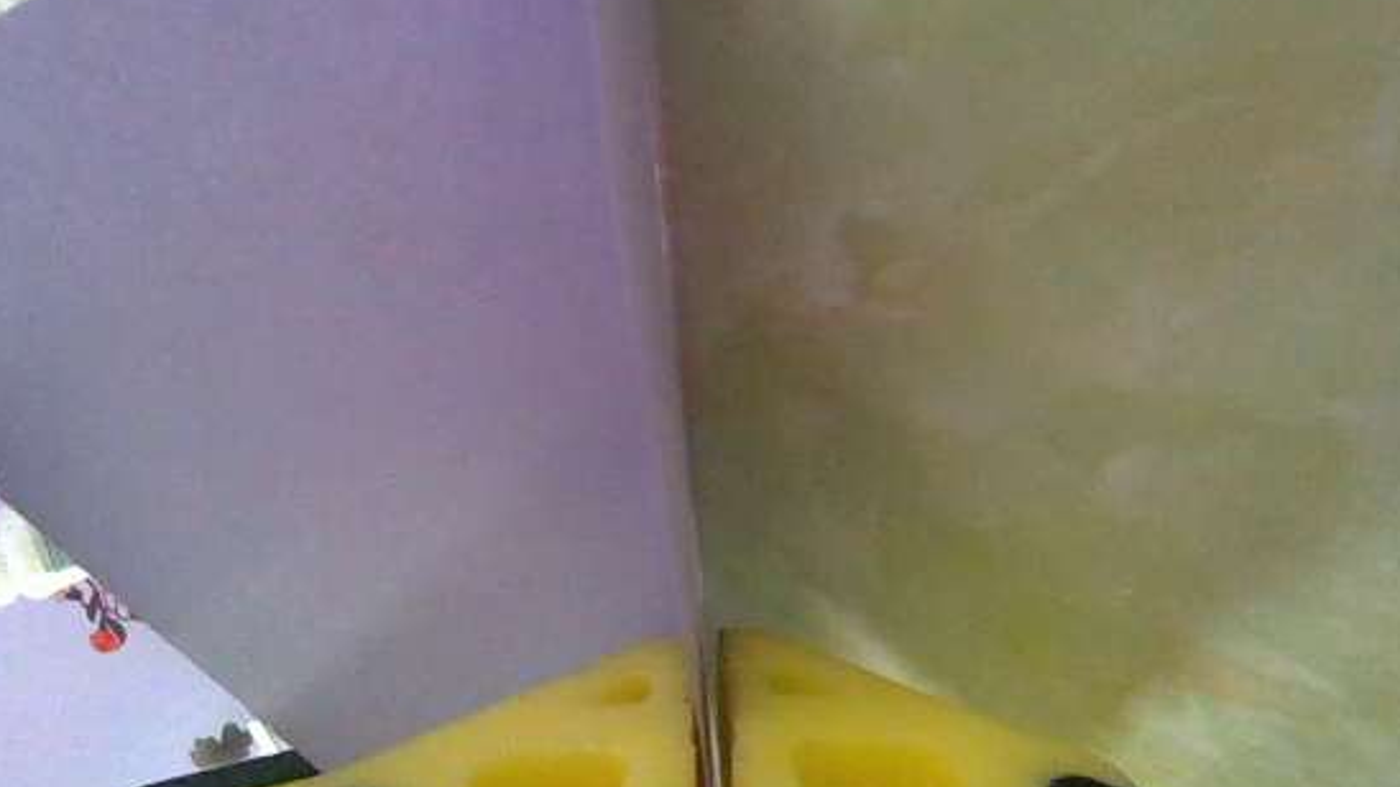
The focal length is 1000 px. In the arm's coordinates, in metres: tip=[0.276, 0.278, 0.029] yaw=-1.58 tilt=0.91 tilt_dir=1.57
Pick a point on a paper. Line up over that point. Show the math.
Paper: pixel (264, 267)
Going straight down, the gripper lands at: (836, 597)
Offset right in the image ≈ -0.059 m
Offset up in the image ≈ 0.027 m
Image right, in the arm's axes = (cos(yaw), sin(yaw)) = (cos(-1.58), sin(-1.58)) = (-0.009, -1.000)
Image up, in the arm's axes = (-sin(yaw), cos(yaw)) = (1.000, -0.009)
Move = offset right × image right + offset up × image up = -0.059 × (-0.009, -1.000) + 0.027 × (1.000, -0.009) = (0.028, 0.059) m
New position = tip + move = (0.276, 0.278) + (0.028, 0.059) = (0.304, 0.337) m
Length of the move = √(0.028² + 0.059²) = 0.065 m
Lined up to begin with (within 0.02 m)? 0.065 ≥ 0.02, so no
